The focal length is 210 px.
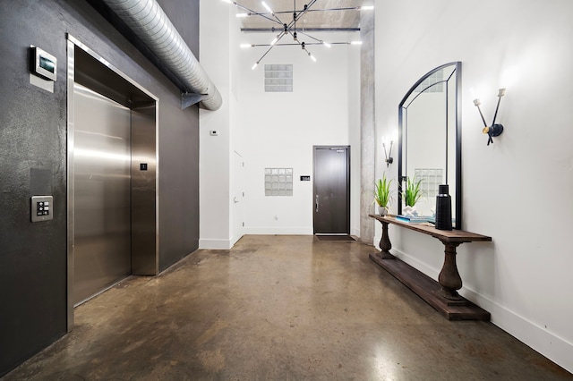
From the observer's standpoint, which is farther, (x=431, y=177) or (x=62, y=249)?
(x=431, y=177)

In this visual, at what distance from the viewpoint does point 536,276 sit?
4.89 ft

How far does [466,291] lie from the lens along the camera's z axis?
2055 mm

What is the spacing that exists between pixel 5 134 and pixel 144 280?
202 cm

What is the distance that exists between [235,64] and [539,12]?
442 centimetres

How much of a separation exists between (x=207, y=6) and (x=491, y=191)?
17.1 ft

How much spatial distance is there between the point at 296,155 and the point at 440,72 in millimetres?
3511

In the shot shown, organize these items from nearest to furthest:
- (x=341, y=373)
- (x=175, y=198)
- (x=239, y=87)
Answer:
(x=341, y=373)
(x=175, y=198)
(x=239, y=87)

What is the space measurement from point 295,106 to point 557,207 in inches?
198

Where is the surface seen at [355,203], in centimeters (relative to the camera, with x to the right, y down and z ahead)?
(179, 33, 538)

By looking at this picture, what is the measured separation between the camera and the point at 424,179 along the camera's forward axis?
2.74 m

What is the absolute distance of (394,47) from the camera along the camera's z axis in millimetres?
3369

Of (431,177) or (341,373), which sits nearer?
(341,373)

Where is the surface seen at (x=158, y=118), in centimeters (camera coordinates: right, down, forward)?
(-170, -96, 279)

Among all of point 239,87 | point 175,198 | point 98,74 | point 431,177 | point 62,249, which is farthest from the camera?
point 239,87

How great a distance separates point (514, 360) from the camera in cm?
138

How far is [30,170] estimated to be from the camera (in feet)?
4.41

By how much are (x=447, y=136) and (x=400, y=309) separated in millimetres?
1916

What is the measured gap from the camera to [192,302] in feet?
6.90

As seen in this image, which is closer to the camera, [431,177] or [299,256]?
[431,177]

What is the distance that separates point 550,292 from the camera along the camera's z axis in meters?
1.41

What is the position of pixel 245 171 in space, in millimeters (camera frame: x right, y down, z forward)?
(-1082, -511, 5543)

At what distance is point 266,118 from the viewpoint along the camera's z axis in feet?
18.1
